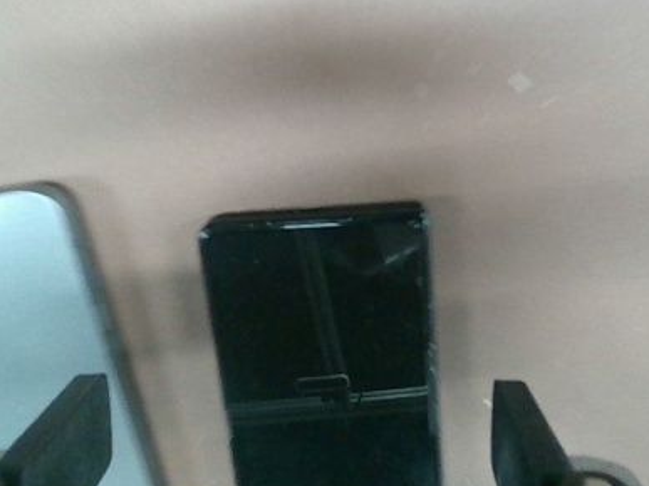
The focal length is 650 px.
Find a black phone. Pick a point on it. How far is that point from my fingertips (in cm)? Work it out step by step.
Where the fingertips would meet: at (308, 394), depth: about 16.4 cm
Black phone: at (319, 297), depth: about 19.4 cm
Ahead = object depth - fingertip depth = 19.4 - 16.4 = 3.0 cm
Right of the fingertips: about 0.1 cm
Down from the fingertips: about -1.8 cm
Straight-line distance = sqrt(ahead^2 + right^2 + down^2) = sqrt(3.0^2 + 0.1^2 + (-1.8)^2) = 3.5 cm
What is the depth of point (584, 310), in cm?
21.0
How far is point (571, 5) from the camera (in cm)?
18.4
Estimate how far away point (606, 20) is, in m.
0.185
